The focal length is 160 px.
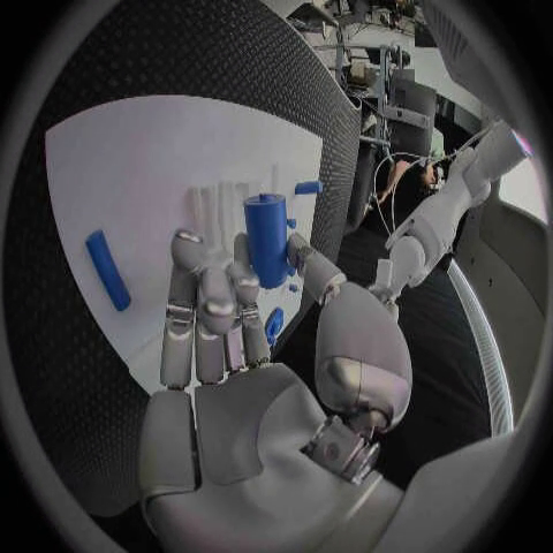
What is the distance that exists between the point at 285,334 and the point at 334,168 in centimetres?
40.8

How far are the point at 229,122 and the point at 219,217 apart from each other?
80 mm

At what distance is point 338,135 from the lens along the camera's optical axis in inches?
12.60

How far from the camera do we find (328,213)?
1.407 ft

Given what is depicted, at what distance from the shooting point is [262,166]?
173mm

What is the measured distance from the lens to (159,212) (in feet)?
0.338

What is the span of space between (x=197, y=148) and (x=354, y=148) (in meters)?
0.585

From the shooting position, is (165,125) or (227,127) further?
(227,127)

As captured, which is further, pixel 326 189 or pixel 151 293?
pixel 326 189

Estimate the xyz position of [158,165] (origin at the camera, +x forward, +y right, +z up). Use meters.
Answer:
(0.089, -0.090, 0.069)

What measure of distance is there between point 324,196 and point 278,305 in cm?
24.6

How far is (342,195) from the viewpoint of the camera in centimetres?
49.4

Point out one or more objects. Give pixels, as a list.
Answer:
- peg (105, 269)
- upright blue cylinder (266, 239)

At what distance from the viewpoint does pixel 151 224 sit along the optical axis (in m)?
0.100

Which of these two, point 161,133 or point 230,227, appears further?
point 230,227

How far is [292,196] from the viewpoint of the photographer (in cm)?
23.9

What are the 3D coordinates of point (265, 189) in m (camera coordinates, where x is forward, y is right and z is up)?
(0.191, -0.011, 0.089)

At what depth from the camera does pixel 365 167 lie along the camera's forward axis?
1038 millimetres
